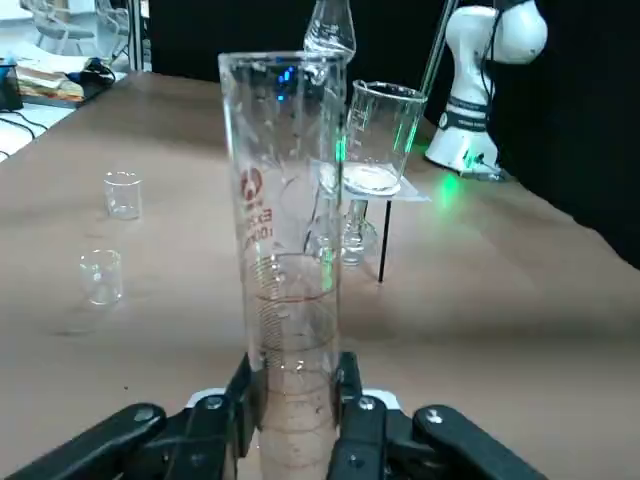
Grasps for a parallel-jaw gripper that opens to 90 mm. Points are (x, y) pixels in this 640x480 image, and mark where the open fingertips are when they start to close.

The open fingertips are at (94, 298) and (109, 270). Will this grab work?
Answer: Yes

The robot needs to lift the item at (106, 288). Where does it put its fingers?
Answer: [[75, 276], [132, 275]]

